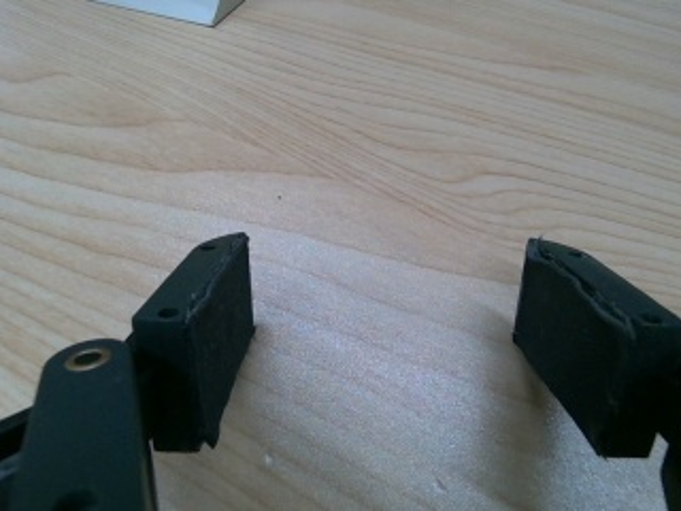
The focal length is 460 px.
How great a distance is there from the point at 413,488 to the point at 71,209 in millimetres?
112

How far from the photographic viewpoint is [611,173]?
0.450ft

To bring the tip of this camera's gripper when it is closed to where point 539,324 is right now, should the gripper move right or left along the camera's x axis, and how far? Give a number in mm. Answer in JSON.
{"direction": "right", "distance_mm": 27}

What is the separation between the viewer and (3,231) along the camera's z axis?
12.3 cm

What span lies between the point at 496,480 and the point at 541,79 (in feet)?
0.46

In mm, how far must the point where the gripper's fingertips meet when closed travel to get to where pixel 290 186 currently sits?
43

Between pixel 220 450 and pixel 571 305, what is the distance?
71 millimetres

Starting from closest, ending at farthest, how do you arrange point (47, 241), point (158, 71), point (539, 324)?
point (539, 324), point (47, 241), point (158, 71)

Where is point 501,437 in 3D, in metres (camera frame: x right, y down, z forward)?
(0.033, 0.037, 0.092)

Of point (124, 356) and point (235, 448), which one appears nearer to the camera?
point (124, 356)

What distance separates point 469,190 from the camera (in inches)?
5.21

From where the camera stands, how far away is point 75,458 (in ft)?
0.15

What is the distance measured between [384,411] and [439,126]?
95mm

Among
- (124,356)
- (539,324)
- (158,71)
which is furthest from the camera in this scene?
(158,71)

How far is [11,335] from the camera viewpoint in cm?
10.5

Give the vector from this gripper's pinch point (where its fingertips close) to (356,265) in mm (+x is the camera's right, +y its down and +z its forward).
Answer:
(-7, -6, 5)

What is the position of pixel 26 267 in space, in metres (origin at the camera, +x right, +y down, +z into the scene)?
(-0.078, 0.003, 0.116)

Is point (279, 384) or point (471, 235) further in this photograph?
point (471, 235)

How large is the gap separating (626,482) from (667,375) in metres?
0.04

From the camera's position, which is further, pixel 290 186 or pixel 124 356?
pixel 290 186

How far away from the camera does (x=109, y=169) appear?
5.38 inches

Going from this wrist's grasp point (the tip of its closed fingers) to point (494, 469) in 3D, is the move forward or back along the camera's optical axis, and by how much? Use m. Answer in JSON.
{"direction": "back", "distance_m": 0.023}

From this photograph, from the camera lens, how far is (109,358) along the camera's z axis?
0.193ft

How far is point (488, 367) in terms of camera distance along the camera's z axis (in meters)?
0.10

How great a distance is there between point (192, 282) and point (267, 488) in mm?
44

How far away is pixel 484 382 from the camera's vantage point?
0.10 metres

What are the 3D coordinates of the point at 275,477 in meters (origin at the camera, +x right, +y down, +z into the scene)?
(-0.012, 0.042, 0.088)
